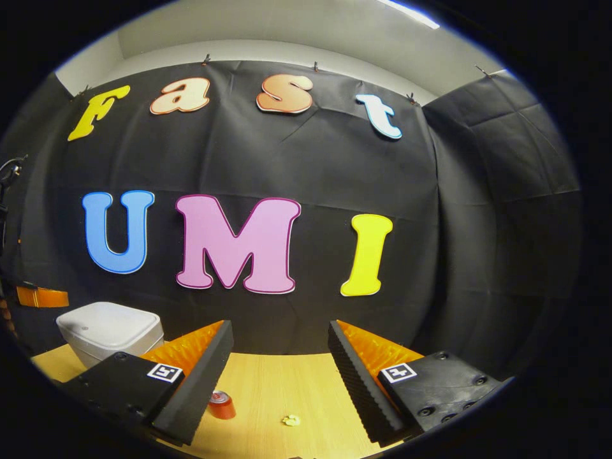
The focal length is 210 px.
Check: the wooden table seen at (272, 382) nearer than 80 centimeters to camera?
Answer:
Yes.
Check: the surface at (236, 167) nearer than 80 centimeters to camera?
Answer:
Yes.
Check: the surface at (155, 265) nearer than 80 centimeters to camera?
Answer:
Yes.
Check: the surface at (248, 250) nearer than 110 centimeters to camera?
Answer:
Yes.
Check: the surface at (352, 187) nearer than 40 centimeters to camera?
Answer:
No.
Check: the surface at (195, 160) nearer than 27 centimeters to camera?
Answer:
No.
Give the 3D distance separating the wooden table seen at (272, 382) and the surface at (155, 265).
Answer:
About 54.0 centimeters.
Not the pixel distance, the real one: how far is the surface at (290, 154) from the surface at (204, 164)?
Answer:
About 25.8 centimeters.
